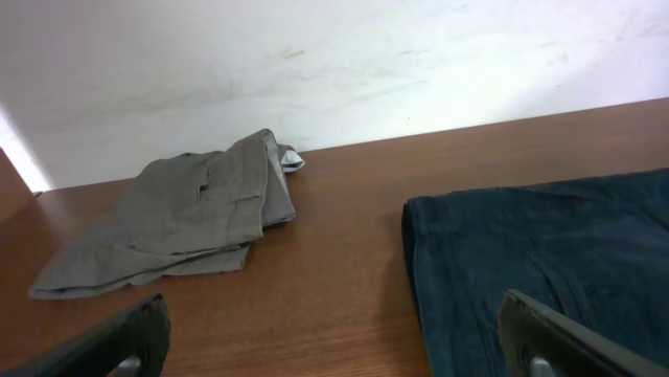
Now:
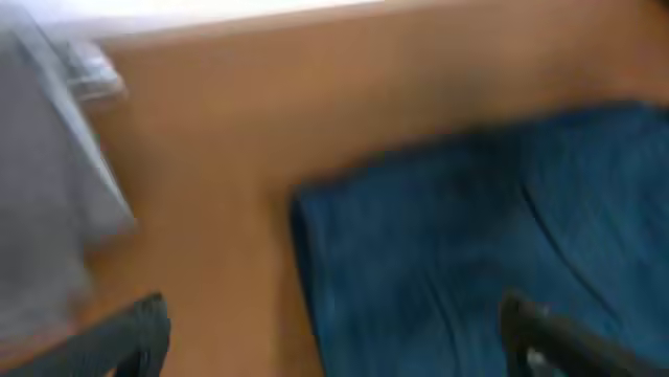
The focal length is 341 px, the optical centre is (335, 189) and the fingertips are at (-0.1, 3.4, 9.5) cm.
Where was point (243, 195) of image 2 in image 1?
[368, 217]
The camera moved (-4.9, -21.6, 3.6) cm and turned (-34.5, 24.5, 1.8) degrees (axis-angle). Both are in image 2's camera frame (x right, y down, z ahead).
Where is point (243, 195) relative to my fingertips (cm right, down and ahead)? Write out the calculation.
In image 1: (368, 217)
Lens distortion: small
Corrected for the turn = (368, 217) rotated by (34.5, -24.5, -1.8) degrees = (203, -14)
Disparity in y = -14 - 195 = -209 px
Pixels from centre = -14 - 189 = -203 px
Depth = (focal length * move down - pixels from centre * move ahead) / disparity = (341 * (-21.6) - (-203) * 3.6) / (-209) = (-7365.6 - (-730.8)) / (-209) = -6634.8 / (-209) = 31.7 cm
Right of the camera = (x - centre x) * depth / focal length = (243 - 335) * 31.7 / 341 = -8.6 cm
Down from the camera = (y - centre y) * depth / focal length = (195 - 189) * 31.7 / 341 = 0.6 cm
From the fingertips = (right, down, depth) - fingertips = (-8.6, 0.6, 31.7) - (-0.1, 3.4, 9.5) = (-8.5, -2.8, 22.2) cm
Between the fingers? no
